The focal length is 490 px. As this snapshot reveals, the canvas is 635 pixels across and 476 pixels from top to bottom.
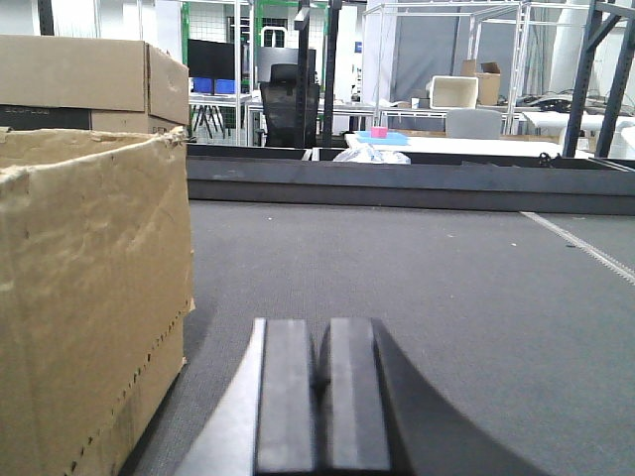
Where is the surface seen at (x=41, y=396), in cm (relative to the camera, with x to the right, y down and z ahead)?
(-11.7, 7.3, 20.7)

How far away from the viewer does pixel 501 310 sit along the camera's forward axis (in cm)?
55.5

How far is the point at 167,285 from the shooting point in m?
0.357

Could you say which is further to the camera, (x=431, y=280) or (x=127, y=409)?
(x=431, y=280)

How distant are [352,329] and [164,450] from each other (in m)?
0.283

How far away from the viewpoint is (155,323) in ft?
1.113

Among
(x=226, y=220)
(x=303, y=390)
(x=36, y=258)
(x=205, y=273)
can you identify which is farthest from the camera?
(x=226, y=220)

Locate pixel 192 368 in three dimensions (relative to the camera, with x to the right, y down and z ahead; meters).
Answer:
(-0.110, 0.128, 0.429)

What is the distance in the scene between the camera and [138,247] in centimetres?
30.6

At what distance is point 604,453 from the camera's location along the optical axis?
34.1 cm

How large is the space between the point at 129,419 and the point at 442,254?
0.521 meters

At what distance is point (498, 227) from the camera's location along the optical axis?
0.876m

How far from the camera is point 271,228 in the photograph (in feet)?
2.660

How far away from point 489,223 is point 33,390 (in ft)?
2.679

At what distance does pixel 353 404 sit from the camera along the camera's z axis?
3.32 inches

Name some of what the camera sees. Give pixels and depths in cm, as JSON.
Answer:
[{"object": "grey floor", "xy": [446, 288], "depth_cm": 60.9}, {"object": "creased brown box", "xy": [90, 298], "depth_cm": 24.5}]

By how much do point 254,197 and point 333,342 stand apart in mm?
868

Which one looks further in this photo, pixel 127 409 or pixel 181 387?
pixel 181 387
